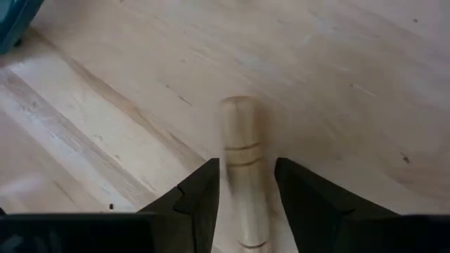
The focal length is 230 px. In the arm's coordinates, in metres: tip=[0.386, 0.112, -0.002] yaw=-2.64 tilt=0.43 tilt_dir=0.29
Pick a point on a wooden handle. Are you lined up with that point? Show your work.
Wooden handle: at (242, 148)
Where the gripper would land: (247, 165)
Gap right in the image ≈ -0.001 m
Gap up in the image ≈ 0.010 m
Image right, in the arm's axes = (cos(yaw), sin(yaw)) = (cos(-2.64), sin(-2.64)) = (-0.877, -0.481)
Image up, in the arm's axes = (-sin(yaw), cos(yaw)) = (0.481, -0.877)
Move = gap right × image right + gap up × image up = -0.001 × (-0.877, -0.481) + 0.010 × (0.481, -0.877) = (0.006, -0.008) m
New position = tip + move = (0.386, 0.112) + (0.006, -0.008) = (0.392, 0.104) m
Length of the move = √(0.006² + (-0.008)²) = 0.010 m
Lined up (within 0.02 m)? 0.010 < 0.02, so yes
